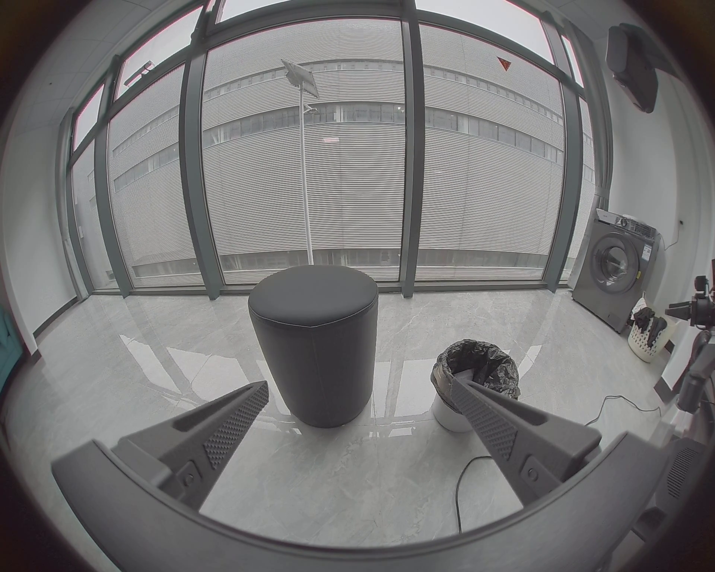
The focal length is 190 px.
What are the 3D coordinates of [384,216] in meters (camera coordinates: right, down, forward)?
(0.167, -0.446, 1.180)

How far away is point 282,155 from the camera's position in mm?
993

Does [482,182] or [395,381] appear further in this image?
[482,182]

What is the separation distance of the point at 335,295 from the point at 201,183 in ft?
4.511

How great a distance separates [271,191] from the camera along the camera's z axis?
1092 millimetres

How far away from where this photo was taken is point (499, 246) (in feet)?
4.166

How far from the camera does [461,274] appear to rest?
1.366 metres

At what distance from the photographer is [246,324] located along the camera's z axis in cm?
100.8

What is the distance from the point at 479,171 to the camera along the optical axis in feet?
3.365

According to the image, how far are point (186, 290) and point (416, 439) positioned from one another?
6.035ft

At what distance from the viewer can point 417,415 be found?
579 millimetres

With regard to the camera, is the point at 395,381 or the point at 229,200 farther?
the point at 229,200

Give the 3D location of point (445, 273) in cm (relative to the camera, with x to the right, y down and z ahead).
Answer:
(65.5, -10.0, 136.2)

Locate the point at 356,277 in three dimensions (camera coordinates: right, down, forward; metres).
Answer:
(-0.004, -0.024, 0.503)

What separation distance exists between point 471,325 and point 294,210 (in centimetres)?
127.8

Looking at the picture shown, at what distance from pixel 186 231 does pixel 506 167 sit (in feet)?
7.839

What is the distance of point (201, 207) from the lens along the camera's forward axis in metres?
1.039

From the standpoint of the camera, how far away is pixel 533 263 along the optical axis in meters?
1.344

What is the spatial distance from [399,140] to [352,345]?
1171 millimetres

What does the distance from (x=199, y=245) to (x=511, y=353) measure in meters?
1.972

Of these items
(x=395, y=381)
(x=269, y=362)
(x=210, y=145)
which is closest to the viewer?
(x=269, y=362)

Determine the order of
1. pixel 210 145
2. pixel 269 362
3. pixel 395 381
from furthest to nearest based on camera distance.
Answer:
pixel 210 145, pixel 395 381, pixel 269 362
